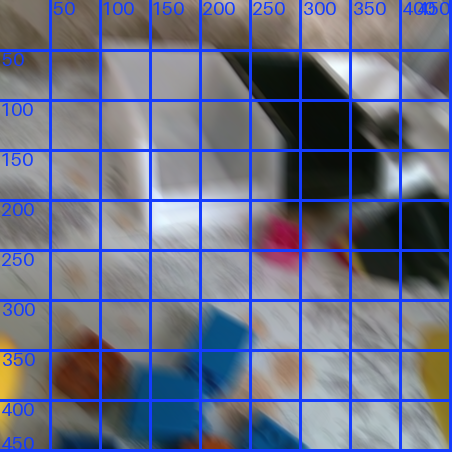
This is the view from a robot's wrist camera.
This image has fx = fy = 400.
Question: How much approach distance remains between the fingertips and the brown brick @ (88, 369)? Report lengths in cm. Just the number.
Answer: 9.4

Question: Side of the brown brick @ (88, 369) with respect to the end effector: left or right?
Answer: left

